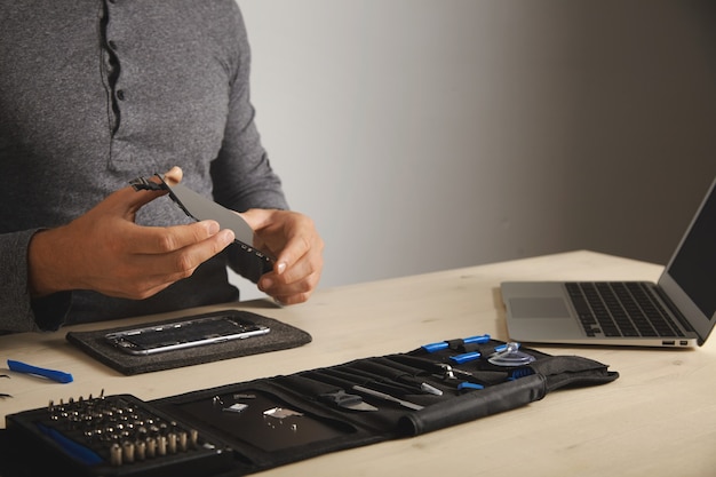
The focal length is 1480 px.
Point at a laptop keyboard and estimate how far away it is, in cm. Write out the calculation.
Position in the image: (620, 309)
Endpoints: (567, 292), (683, 333)
Size in the image = sqrt((683 - 567)^2 + (333 - 292)^2) = 123 px
Actual size: about 11.4 cm
Depth = focal length * actual size / size in the image = 1480 * 11.4 / 123 = 137.2 cm
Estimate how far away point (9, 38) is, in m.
1.44
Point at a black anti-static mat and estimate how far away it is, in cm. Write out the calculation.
Position in the image: (190, 354)
Endpoints: (71, 342), (309, 338)
Size in the image = sqrt((309 - 71)^2 + (342 - 338)^2) = 238 px
Actual size: about 19.8 cm
Depth = focal length * actual size / size in the image = 1480 * 19.8 / 238 = 123.1 cm
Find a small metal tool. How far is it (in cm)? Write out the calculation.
Position in the image: (388, 397)
Endpoints: (353, 386), (421, 408)
Size in the image = sqrt((421 - 353)^2 + (408 - 386)^2) = 71 px
Actual size: about 5.3 cm
Depth = focal length * actual size / size in the image = 1480 * 5.3 / 71 = 110.5 cm
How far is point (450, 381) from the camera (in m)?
1.15
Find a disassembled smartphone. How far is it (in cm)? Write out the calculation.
Position in the image: (187, 333)
Endpoints: (109, 342), (270, 328)
Size in the image = sqrt((270 - 109)^2 + (342 - 328)^2) = 162 px
Actual size: about 13.9 cm
Depth = focal length * actual size / size in the image = 1480 * 13.9 / 162 = 127.0 cm
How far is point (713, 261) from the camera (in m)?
1.34
